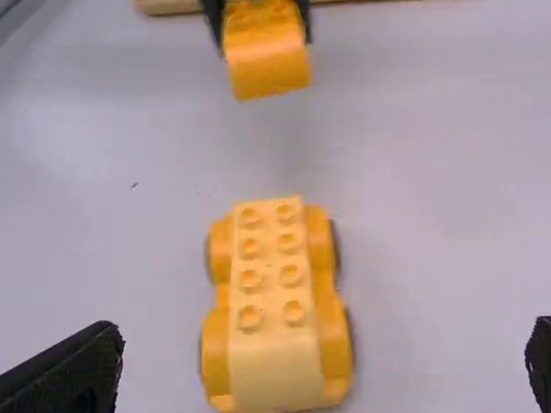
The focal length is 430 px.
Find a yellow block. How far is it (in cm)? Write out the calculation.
Pixel: (264, 40)
Edges: (224, 53), (304, 37)
Apparent size = sqrt((304 - 224)**2 + (53 - 37)**2) = 82 px
Actual size ~ 3.2 cm
Depth = focal length * actual size / apparent size = 430 * 3.2 / 82 = 16.8 cm
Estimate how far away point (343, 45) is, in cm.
38.2
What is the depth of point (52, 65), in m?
0.370
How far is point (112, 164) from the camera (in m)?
0.278
